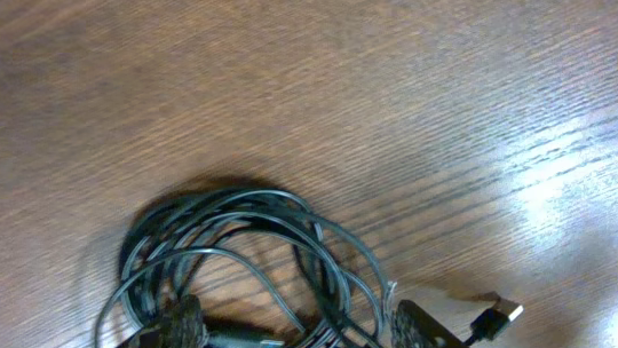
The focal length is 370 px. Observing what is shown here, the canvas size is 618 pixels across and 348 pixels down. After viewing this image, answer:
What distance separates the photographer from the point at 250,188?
0.579ft

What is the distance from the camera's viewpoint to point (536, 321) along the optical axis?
224 millimetres

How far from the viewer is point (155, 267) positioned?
0.582 feet

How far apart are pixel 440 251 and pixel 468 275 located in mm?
25

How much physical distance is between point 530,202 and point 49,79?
0.788 feet

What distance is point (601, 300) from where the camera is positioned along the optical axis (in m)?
0.225

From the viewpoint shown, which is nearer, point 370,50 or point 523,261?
point 370,50

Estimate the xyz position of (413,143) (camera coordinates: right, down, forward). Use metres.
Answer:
(0.051, -0.015, 0.183)

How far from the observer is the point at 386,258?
0.200 meters

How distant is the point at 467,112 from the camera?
0.181 metres

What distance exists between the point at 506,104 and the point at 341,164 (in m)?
0.086

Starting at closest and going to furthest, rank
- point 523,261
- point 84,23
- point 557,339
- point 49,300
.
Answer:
point 84,23, point 49,300, point 523,261, point 557,339

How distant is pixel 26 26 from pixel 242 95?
0.297 ft

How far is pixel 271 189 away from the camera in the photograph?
0.177 meters

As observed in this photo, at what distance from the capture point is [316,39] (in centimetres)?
16.5

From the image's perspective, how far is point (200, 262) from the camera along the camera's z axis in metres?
0.187

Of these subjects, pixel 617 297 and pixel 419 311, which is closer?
pixel 419 311

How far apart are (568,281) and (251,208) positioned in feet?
0.631

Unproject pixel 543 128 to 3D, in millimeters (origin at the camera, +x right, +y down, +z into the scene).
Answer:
(118, -23, 188)

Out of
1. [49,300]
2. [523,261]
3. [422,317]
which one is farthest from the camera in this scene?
[523,261]

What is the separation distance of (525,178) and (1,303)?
0.912 feet

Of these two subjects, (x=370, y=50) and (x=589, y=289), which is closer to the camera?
(x=370, y=50)

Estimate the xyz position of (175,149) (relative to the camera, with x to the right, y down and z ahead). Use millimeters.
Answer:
(-62, -11, 172)
